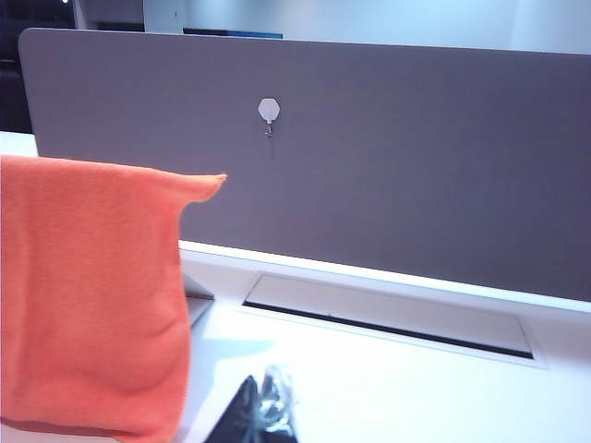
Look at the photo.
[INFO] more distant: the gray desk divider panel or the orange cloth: The gray desk divider panel
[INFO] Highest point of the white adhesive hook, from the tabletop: 259 mm
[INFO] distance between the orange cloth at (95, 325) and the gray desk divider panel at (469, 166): 472 mm
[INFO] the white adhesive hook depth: 593 mm
